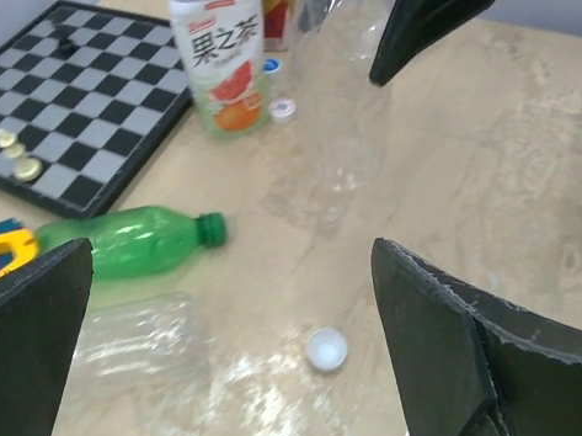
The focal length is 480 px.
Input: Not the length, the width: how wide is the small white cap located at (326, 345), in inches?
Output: Around 1.2 in, I'd say.
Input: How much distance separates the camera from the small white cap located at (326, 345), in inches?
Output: Depth: 14.6 in.
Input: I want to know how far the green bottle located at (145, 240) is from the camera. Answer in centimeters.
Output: It's 40.4 cm away.
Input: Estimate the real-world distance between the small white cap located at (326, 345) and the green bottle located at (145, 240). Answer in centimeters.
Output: ~17.0 cm
